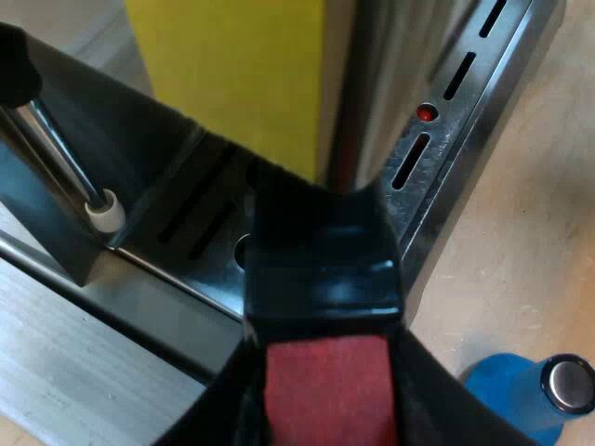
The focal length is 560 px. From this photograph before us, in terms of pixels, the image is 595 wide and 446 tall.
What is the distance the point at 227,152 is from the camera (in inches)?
10.82

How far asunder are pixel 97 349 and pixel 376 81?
0.206 meters

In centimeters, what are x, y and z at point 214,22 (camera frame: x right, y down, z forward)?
(-1.0, -2.4, 6.2)

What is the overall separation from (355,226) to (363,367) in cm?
2.2

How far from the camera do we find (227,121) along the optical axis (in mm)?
75

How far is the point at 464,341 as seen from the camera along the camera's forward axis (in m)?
0.299

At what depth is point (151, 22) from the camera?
0.227 ft

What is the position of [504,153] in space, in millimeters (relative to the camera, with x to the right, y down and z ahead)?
(124, -52, 352)

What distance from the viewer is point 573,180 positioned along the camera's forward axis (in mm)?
346

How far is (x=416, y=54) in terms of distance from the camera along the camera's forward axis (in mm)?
68

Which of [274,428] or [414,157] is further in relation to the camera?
[414,157]

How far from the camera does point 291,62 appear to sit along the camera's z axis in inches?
2.38

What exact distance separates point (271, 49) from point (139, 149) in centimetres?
19.1

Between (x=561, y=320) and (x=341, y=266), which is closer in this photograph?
(x=341, y=266)

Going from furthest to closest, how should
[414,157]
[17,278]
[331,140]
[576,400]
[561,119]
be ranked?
[561,119] → [414,157] → [17,278] → [576,400] → [331,140]

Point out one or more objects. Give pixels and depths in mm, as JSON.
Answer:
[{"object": "yellow panel", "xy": [233, 74], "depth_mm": 67}, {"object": "steam wand", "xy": [65, 159], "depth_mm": 191}, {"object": "blue tamper", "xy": [530, 399], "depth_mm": 237}]

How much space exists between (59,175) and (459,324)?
21.0cm

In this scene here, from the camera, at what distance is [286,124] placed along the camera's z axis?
0.069m
